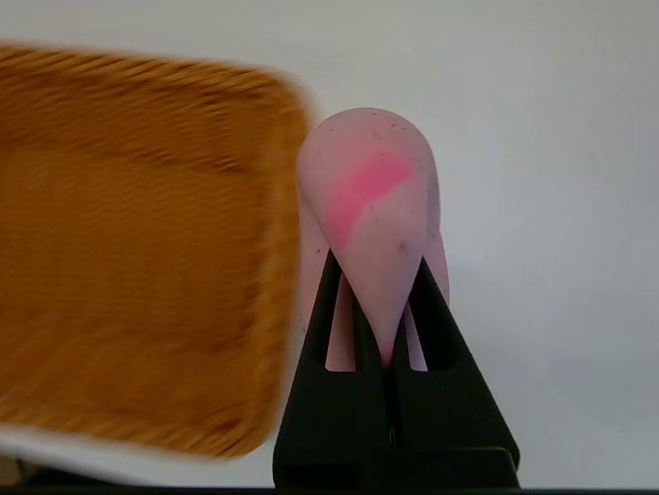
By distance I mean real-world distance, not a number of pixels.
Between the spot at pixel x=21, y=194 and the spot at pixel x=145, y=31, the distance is 150 mm.
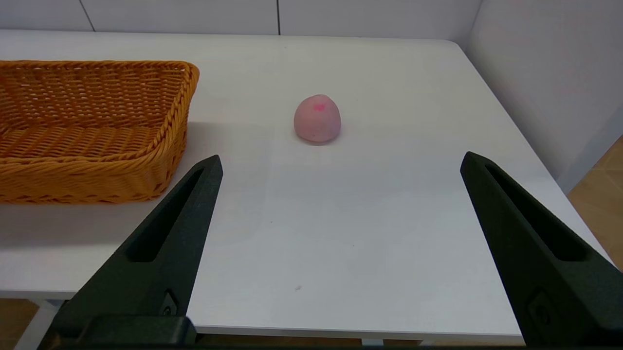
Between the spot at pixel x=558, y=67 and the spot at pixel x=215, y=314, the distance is 467 mm.
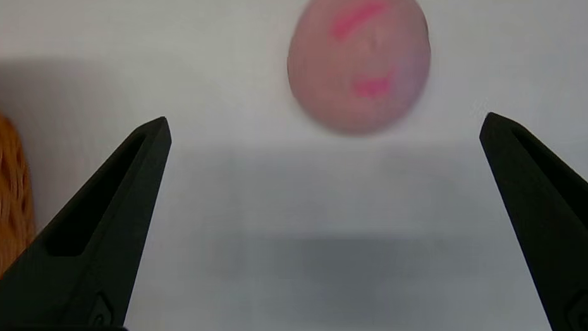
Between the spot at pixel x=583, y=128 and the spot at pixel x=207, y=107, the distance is 188 mm.
